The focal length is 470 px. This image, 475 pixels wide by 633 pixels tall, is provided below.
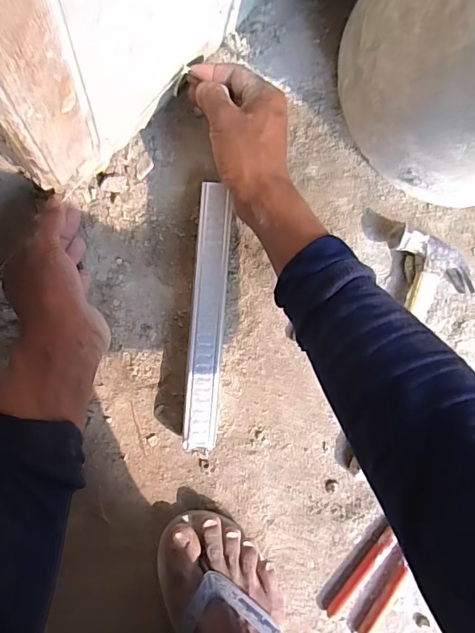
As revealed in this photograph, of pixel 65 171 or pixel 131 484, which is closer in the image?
pixel 65 171

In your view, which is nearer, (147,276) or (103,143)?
(103,143)

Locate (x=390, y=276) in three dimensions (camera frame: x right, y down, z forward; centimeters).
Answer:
(16.4, -4.3, 51.5)

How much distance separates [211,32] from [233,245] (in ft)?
0.626

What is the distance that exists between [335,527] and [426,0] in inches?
18.39

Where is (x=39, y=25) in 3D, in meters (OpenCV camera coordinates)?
(-0.096, -0.140, 0.225)

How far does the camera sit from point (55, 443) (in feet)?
0.907

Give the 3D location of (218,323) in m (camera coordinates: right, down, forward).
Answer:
(-0.019, 0.007, 0.446)

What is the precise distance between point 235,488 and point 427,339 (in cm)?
26.1

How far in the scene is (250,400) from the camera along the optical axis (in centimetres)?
48.1

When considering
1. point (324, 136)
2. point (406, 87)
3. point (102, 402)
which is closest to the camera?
point (406, 87)

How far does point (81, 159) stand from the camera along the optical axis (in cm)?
37.2

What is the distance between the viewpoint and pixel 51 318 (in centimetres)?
31.4

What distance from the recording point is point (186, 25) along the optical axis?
14.91 inches

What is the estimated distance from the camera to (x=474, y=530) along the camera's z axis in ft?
0.809

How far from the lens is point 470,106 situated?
1.202 feet

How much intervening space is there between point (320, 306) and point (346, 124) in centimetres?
25.8

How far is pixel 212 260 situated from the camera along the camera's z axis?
448 millimetres

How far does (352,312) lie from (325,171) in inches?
9.17

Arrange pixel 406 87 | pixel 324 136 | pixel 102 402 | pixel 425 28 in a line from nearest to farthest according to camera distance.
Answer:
pixel 425 28
pixel 406 87
pixel 102 402
pixel 324 136

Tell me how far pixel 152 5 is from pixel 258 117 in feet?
0.367

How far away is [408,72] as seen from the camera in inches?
15.30

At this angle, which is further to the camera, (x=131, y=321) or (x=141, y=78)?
(x=131, y=321)
